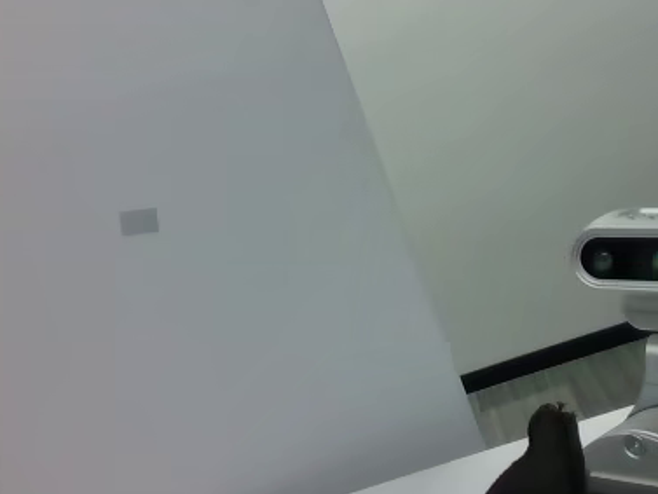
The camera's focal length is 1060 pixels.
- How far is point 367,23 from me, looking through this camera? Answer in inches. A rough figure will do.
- 87 inches.
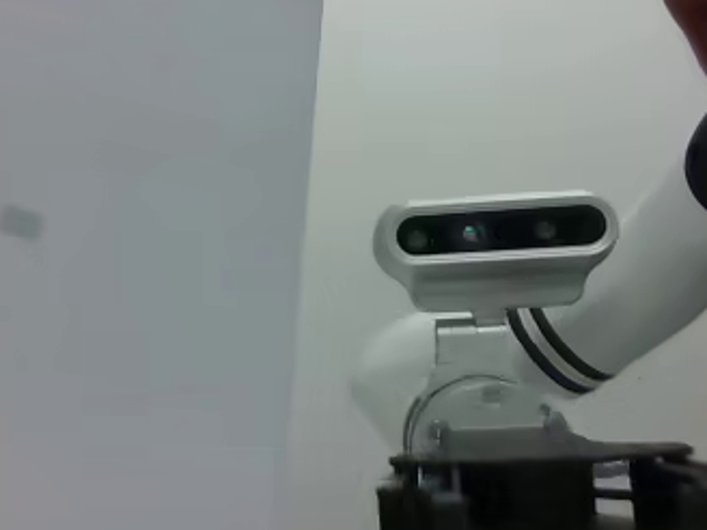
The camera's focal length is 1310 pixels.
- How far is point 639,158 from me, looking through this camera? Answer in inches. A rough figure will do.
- 89 inches.
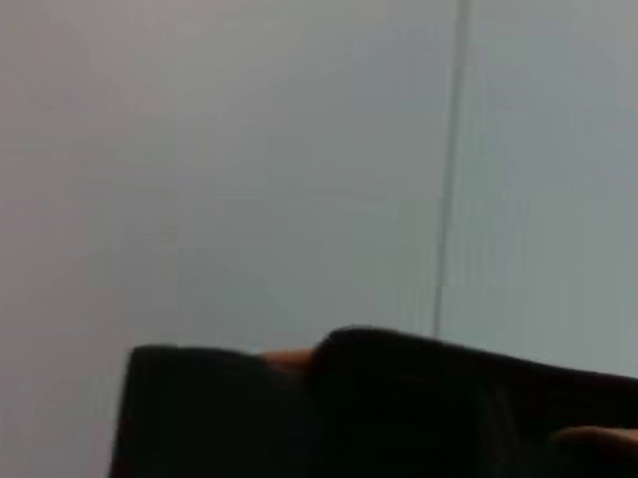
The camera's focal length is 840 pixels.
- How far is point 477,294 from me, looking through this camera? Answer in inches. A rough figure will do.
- 25 inches.
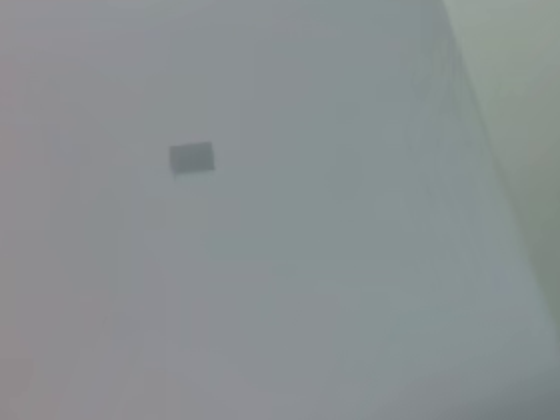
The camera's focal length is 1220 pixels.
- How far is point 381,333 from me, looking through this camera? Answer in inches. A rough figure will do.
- 34 inches.
